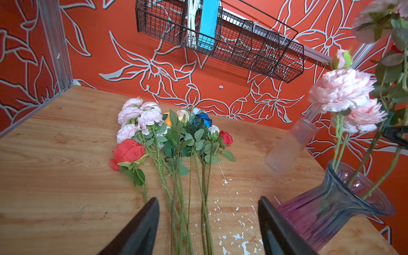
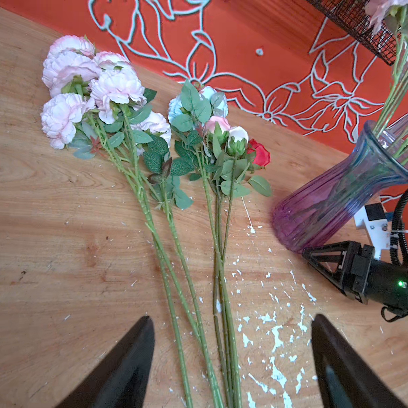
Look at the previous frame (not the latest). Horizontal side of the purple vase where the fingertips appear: left
